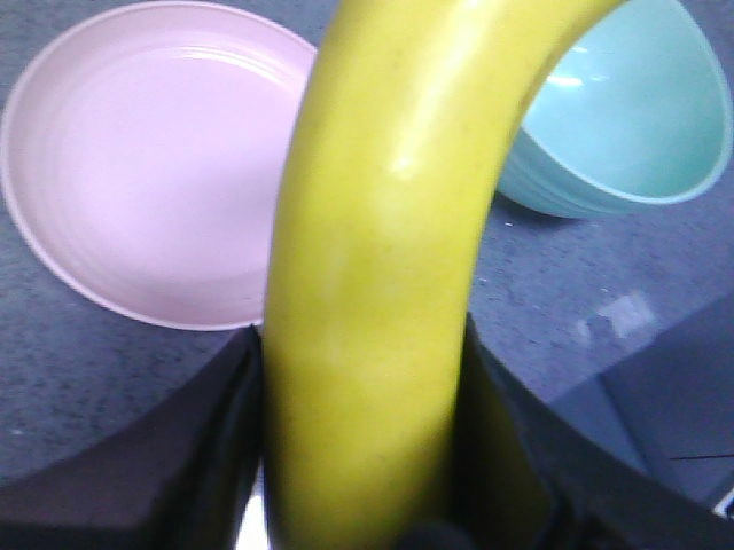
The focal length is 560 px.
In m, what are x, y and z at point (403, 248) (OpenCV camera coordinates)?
(0.006, 0.000, 0.093)

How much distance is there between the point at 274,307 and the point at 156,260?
0.710ft

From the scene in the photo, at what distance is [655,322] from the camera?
0.412m

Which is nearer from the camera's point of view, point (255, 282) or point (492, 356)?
point (492, 356)

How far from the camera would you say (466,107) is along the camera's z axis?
0.093m

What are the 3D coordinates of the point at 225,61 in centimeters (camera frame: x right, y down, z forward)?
(-8.8, -11.6, 34.8)

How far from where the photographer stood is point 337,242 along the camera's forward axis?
9.3cm

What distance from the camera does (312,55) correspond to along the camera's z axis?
35.1 cm

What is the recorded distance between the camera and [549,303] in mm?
384

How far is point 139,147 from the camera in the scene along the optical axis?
317 mm

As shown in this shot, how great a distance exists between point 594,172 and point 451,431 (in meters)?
0.351

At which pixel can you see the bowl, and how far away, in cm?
(625, 115), 42.4 cm

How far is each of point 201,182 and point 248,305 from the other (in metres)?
0.078

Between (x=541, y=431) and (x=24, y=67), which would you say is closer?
(x=541, y=431)

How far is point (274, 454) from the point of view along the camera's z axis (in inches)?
4.24

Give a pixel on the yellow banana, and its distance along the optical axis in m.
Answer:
(390, 241), 0.092 m

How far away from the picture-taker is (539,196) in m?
0.338

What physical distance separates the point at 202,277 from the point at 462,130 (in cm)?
23.6

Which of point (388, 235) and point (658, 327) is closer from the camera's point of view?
point (388, 235)

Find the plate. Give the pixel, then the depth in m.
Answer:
(139, 172), 0.311 m
